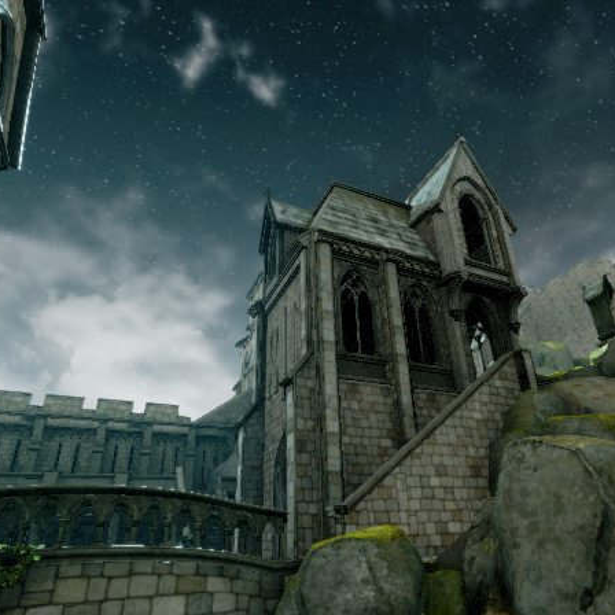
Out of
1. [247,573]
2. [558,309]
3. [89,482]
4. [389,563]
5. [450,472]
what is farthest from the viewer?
[558,309]

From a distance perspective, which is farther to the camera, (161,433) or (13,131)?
(161,433)

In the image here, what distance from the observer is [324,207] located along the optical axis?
2167 cm

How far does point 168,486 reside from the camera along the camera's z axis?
86.6 ft

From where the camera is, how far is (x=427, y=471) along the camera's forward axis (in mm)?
13158

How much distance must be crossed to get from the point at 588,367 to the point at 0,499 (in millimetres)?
19369

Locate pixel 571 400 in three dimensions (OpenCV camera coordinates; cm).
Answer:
(940, 330, 1478)

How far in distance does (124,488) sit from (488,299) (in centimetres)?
1889

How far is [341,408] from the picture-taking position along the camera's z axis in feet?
51.5

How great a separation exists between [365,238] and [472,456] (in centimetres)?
1081

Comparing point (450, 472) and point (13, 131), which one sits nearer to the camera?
point (450, 472)

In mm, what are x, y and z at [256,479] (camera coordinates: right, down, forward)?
(-2298, 7992, 19873)

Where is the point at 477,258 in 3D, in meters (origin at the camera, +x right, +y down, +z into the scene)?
(9.72, -2.70, 24.66)

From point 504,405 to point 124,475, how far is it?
21.3m

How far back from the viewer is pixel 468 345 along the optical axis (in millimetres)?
20160

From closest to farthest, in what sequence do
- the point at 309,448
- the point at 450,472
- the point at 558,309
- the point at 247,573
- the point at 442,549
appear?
the point at 247,573 → the point at 442,549 → the point at 450,472 → the point at 309,448 → the point at 558,309

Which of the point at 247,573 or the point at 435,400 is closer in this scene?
the point at 247,573

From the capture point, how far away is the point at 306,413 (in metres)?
15.1

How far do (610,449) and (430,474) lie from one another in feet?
22.7

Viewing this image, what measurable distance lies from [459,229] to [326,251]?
8.00 meters

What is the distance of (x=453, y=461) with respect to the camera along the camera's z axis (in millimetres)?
13690

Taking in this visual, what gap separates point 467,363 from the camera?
765 inches

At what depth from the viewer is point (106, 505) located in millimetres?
9376
